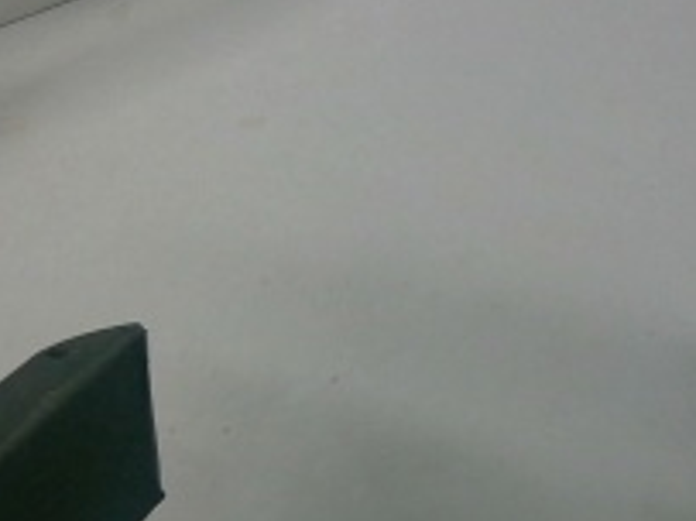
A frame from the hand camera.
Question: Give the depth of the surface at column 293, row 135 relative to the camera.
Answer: 16.8 centimetres

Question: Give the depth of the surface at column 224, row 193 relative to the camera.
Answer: 16.2 centimetres

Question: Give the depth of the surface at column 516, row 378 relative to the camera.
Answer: 12.9 centimetres

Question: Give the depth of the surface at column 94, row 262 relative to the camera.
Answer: 15.7 centimetres

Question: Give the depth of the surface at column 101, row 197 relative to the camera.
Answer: 16.7 centimetres

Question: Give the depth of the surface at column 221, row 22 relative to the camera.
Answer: 19.3 centimetres

